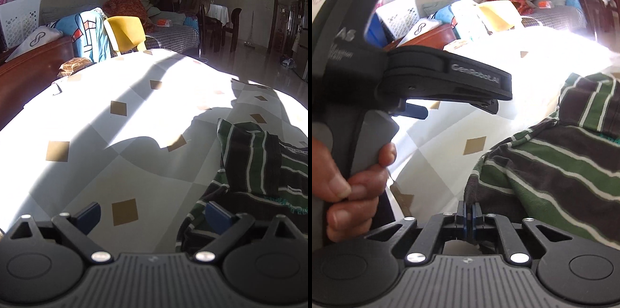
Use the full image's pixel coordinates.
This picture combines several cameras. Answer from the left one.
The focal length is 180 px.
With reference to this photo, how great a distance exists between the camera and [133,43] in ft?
2.395

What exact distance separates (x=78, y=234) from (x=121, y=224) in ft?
0.699

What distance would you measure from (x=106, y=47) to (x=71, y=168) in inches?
21.04

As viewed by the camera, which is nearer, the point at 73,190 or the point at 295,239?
the point at 295,239

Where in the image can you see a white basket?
(19, 23)

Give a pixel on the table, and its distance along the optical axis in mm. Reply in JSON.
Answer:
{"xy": [101, 142], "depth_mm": 354}

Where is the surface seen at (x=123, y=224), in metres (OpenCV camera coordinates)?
(-0.050, 0.115, 0.271)

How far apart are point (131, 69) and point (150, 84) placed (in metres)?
0.087

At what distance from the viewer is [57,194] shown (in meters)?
0.265

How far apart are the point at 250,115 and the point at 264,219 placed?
0.310 metres

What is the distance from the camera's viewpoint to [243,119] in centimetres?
41.2

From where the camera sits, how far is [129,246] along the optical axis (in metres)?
0.241

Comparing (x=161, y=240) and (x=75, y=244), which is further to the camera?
(x=161, y=240)

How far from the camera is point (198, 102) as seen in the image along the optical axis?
529mm

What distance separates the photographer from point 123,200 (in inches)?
11.87

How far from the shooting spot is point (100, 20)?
1.661 feet

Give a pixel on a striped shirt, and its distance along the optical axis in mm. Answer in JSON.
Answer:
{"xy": [267, 170], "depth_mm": 270}

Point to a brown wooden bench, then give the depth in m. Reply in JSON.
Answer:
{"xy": [19, 85], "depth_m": 0.418}

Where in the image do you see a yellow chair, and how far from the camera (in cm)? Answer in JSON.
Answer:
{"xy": [125, 33], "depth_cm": 66.1}

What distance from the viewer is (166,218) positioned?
10.26 inches

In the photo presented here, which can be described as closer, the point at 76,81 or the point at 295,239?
the point at 295,239

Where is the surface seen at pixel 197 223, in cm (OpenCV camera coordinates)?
(6.0, 9.3, 22.2)
